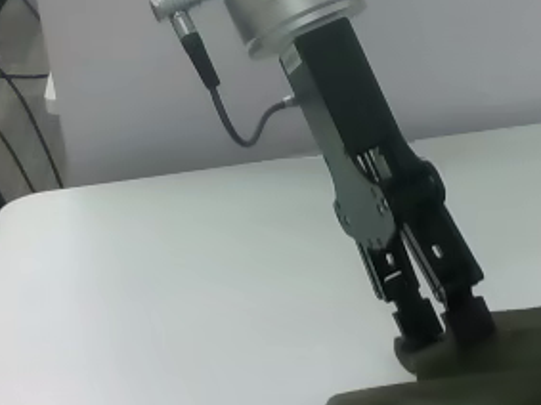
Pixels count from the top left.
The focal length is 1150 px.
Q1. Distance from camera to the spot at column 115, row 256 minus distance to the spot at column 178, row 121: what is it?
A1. -6.0in, approximately.

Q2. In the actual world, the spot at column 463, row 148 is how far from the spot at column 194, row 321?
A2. approx 10.7in

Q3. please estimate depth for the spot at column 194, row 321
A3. 23.6in from the camera.

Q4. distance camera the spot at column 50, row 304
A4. It's 25.2in away.

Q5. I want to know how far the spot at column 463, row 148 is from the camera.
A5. It's roughly 30.9in from the lens.

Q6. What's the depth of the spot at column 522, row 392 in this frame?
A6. I'd estimate 19.1in.

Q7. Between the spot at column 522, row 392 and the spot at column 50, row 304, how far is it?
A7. 10.8in or so.

